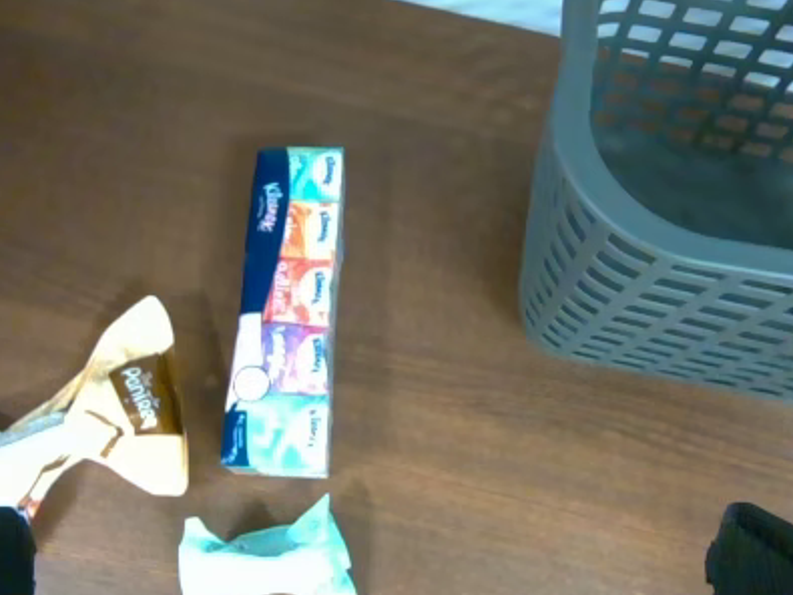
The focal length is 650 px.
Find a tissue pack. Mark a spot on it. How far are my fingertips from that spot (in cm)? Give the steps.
Where the fingertips would meet: pixel (392, 543), depth ≈ 9.5 cm
Tissue pack: pixel (280, 382), depth ≈ 47.1 cm
Forward = object depth - fingertip depth = 47.1 - 9.5 = 37.6 cm
Right of the fingertips ≈ -8.5 cm
Down from the fingertips ≈ 1.7 cm
Total distance = sqrt(forward^2 + right^2 + down^2) = sqrt(37.6^2 + (-8.5)^2 + 1.7^2) = 38.6 cm
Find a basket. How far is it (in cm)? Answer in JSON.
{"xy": [755, 59], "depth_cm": 52.0}
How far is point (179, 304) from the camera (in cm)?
55.0
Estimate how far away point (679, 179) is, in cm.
60.9
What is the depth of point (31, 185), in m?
0.582
